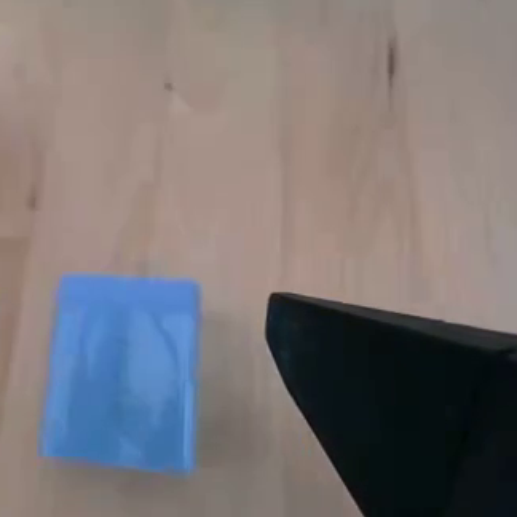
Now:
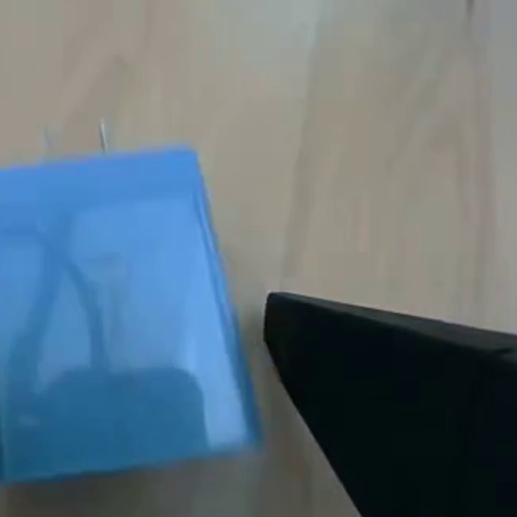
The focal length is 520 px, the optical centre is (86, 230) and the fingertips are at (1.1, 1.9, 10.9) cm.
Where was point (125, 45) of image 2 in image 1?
[148, 169]
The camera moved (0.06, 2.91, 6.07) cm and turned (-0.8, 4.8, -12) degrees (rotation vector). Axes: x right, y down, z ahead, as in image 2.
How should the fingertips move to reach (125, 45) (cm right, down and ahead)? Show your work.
In image 1: (148, 169)
Lens distortion: small
With the camera's turn undone = (148, 169) rotated by (0.8, -4.8, 12) degrees = (117, 172)
Shift in y = 172 - 45 = 127 px
Pixels from centre = 172 - 230 = -58 px
Depth = (focal length * move down - pixels from centre * move ahead) / shift = (520 * 2.91 - (-58) * 6.07) / 127 = (1513.2 - (-352.06)) / 127 = 1865.26 / 127 = 14.7 cm
Right of the camera = (x - centre x) * depth / focal length = (125 - 86) * 14.7 / 520 = 1.1 cm
Down from the camera = (y - centre y) * depth / focal length = (45 - 230) * 14.7 / 520 = -5.2 cm
From the fingertips = (right, down, depth) - fingertips = (1.1, -5.2, 14.7) - (1.1, 1.9, 10.9) = (0.0, -7.1, 3.8) cm
Would closing now pinch that exact spot? no
